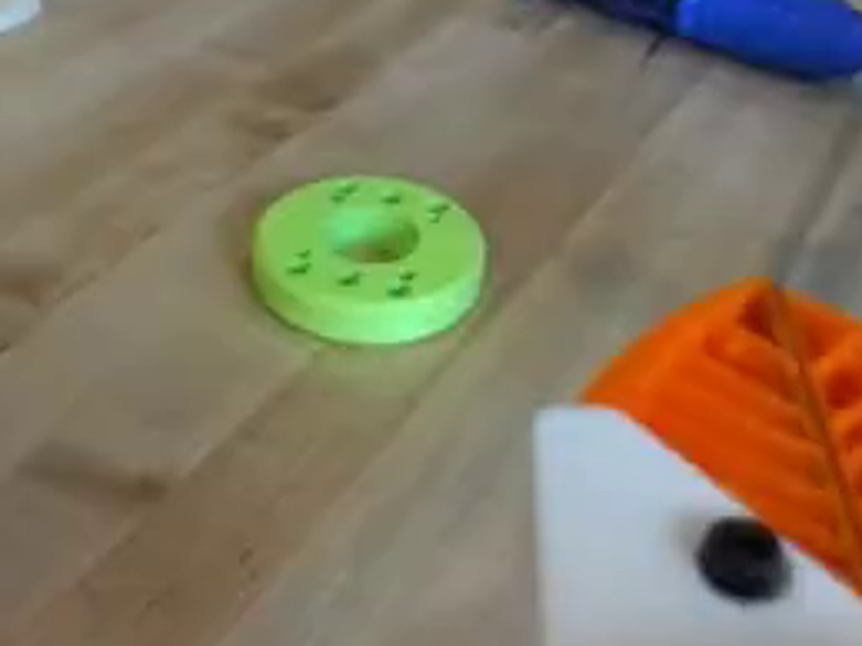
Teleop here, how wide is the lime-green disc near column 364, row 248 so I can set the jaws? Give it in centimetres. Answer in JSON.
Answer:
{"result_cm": 8.6}
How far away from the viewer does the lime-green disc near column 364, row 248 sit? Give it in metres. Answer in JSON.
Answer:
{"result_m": 0.480}
